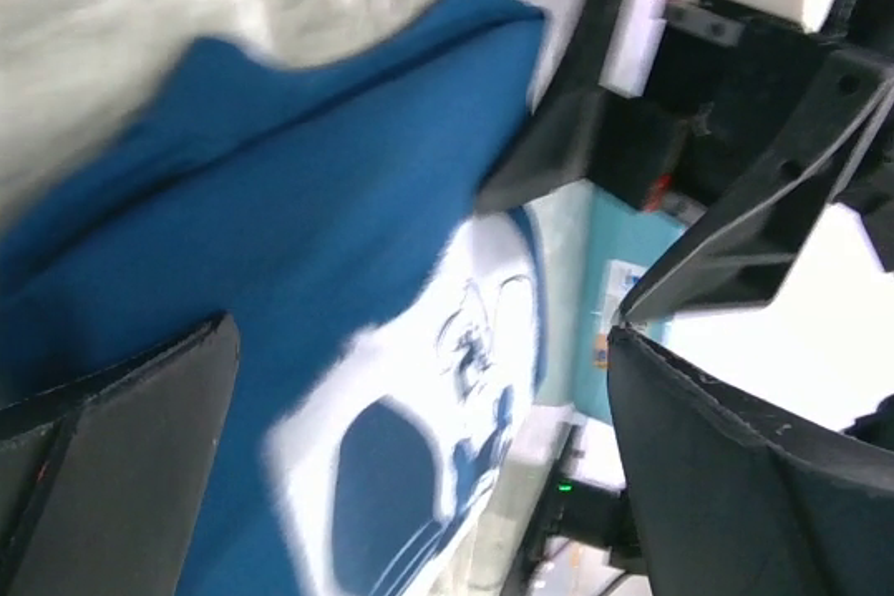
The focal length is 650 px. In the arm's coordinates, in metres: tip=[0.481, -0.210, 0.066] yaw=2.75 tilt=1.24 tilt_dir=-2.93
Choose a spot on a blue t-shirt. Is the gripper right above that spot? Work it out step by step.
Blue t-shirt: at (297, 201)
Spot straight below the gripper: (277, 310)
Gap right in the image ≈ 0.012 m
Gap up in the image ≈ 0.027 m
Image right, in the arm's axes = (cos(yaw), sin(yaw)) = (cos(2.75), sin(2.75)) = (-0.924, 0.382)
Image up, in the arm's axes = (-sin(yaw), cos(yaw)) = (-0.382, -0.924)
Move = gap right × image right + gap up × image up = 0.012 × (-0.924, 0.382) + 0.027 × (-0.382, -0.924) = (-0.021, -0.020) m
Target = tip + move = (0.481, -0.210) + (-0.021, -0.020) = (0.460, -0.230) m
Length of the move = √((-0.021)² + (-0.020)²) = 0.029 m
Lined up (within 0.02 m)? 0.029 ≥ 0.02, so no
